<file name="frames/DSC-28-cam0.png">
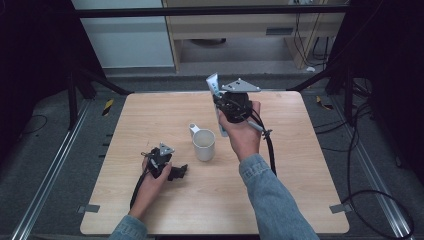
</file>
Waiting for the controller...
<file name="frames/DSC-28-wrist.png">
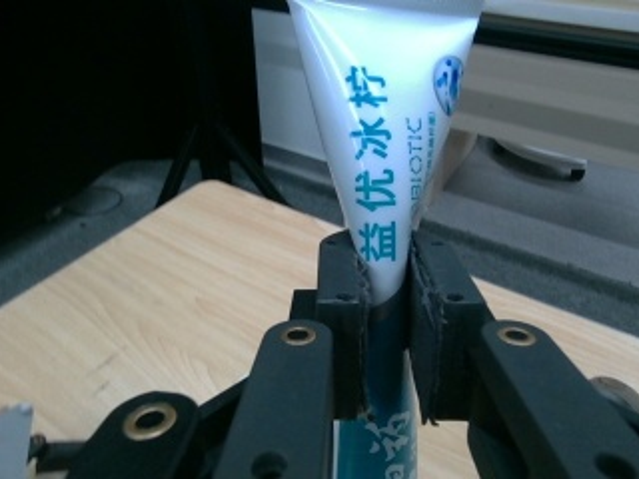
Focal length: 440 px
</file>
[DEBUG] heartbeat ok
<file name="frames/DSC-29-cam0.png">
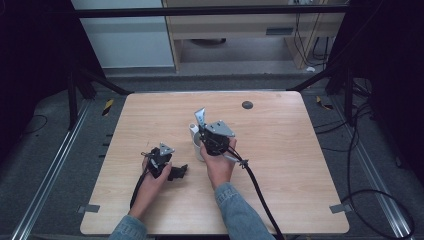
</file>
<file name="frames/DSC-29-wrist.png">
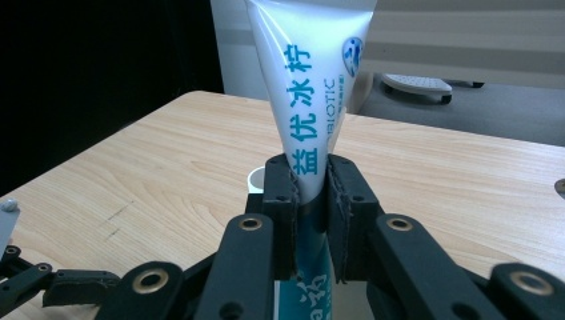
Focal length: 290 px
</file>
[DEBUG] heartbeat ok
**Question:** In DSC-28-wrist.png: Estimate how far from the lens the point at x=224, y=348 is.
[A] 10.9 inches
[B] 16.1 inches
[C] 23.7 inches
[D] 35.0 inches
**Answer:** B

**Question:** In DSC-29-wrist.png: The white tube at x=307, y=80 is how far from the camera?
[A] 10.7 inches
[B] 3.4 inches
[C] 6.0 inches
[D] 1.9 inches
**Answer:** B

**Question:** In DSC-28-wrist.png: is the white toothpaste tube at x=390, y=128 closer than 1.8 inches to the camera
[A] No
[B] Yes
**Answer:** A

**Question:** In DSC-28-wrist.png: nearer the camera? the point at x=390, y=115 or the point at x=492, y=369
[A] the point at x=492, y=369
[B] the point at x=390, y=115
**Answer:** A

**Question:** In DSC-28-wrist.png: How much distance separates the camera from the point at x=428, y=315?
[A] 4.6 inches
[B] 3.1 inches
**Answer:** B

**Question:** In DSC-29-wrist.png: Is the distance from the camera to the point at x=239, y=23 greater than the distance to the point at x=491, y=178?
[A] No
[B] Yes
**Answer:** B

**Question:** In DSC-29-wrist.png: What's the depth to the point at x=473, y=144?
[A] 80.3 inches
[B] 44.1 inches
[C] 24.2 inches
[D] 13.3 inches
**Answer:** D

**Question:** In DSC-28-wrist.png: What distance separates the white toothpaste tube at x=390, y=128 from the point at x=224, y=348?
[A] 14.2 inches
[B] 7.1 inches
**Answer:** A

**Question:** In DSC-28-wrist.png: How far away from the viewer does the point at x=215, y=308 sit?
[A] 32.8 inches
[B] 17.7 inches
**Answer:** B

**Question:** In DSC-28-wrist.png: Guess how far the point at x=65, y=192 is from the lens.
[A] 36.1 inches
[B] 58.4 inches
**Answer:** B

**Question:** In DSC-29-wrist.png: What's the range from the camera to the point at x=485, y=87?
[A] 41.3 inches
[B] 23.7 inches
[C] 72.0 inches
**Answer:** C

